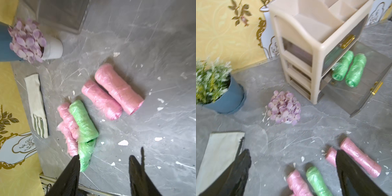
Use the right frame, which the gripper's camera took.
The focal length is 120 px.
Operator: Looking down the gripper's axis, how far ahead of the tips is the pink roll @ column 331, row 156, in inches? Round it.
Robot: roughly 6 in
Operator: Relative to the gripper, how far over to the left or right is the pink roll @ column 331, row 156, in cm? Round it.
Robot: 11 cm to the right
